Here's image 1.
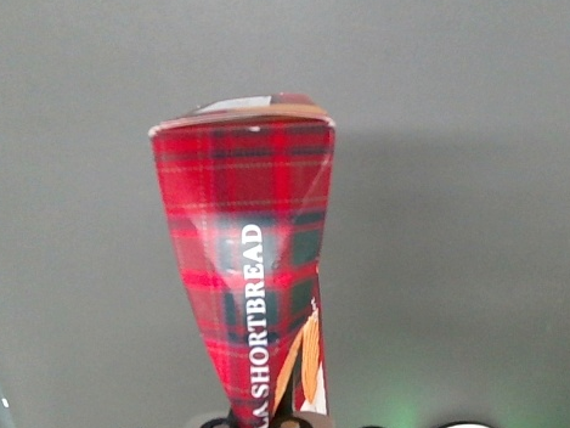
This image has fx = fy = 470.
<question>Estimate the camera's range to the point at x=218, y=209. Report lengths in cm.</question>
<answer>10 cm, roughly.</answer>
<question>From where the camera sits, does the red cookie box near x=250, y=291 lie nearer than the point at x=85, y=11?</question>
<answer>Yes.</answer>
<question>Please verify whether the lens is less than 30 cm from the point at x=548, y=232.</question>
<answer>No.</answer>
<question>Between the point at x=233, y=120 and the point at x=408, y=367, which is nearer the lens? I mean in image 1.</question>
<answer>The point at x=233, y=120, it seems.</answer>
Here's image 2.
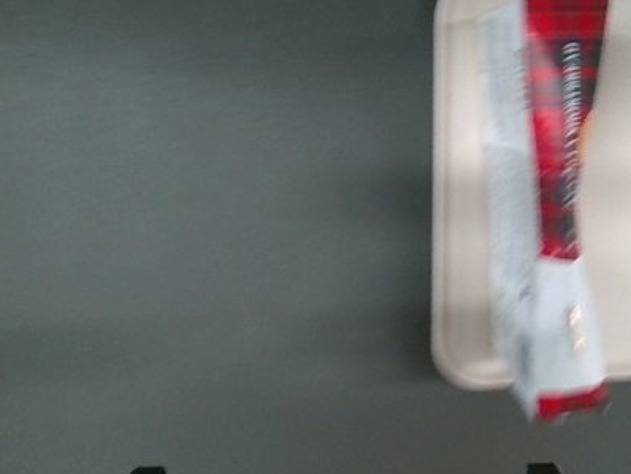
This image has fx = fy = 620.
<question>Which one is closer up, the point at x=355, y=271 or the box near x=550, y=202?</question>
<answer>It looks like the box near x=550, y=202 is nearer.</answer>
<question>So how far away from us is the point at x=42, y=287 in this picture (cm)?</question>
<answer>I'd estimate 39 cm.</answer>
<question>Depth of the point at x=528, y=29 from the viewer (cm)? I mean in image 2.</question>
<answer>About 26 cm.</answer>
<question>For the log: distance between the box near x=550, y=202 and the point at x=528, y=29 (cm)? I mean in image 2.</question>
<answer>Straight line: 7 cm.</answer>
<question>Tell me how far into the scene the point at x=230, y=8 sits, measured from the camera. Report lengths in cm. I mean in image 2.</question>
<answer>It's about 36 cm away.</answer>
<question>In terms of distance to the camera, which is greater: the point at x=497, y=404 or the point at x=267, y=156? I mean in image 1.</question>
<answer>The point at x=497, y=404 is further.</answer>
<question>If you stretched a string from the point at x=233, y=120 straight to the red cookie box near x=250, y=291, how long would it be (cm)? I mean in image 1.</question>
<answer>I get 4 cm.</answer>
